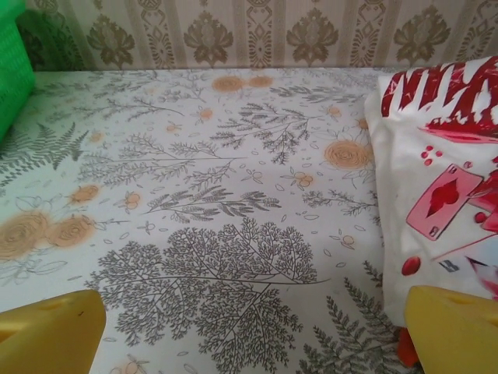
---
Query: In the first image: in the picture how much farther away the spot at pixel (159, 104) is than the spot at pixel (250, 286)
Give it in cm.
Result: 15.6 centimetres
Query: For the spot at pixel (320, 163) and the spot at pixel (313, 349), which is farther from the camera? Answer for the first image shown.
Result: the spot at pixel (320, 163)
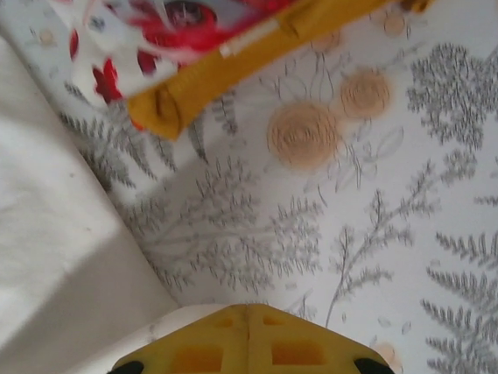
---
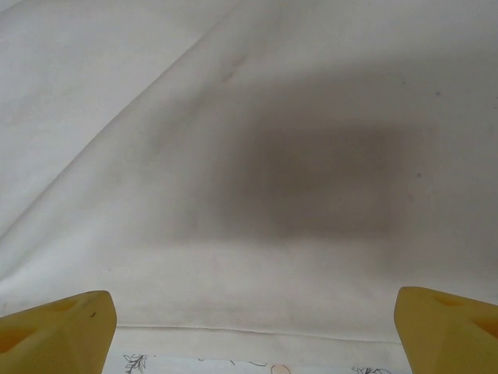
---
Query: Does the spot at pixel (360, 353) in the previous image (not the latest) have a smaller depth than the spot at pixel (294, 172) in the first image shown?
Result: yes
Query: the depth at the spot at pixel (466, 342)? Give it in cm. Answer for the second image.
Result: 18.6 centimetres
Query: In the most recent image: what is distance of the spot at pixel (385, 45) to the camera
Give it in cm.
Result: 15.3 centimetres
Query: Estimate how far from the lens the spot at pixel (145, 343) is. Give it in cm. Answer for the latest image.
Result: 16.9 centimetres
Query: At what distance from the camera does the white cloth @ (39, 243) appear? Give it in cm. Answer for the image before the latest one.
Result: 18.1 centimetres
